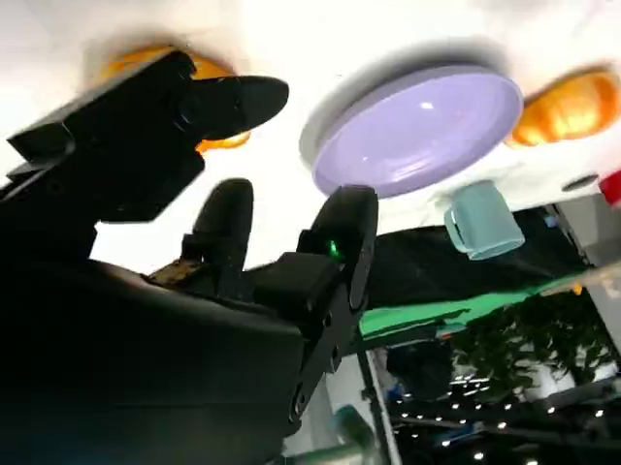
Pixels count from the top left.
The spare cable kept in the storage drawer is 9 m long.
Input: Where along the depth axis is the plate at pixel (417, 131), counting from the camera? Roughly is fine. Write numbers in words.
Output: thirty-seven centimetres
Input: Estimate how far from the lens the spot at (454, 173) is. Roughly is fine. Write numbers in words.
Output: forty-two centimetres
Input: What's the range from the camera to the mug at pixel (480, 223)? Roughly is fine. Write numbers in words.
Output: fifty-two centimetres
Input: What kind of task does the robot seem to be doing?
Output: Picking up or arranging tabletop items
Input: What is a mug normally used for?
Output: It is used for holding drinks such as coffee or tea.
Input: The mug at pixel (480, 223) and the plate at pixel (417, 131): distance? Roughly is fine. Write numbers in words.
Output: twenty-two centimetres
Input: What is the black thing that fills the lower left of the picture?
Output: A robot gripper
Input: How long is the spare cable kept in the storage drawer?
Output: 9 m
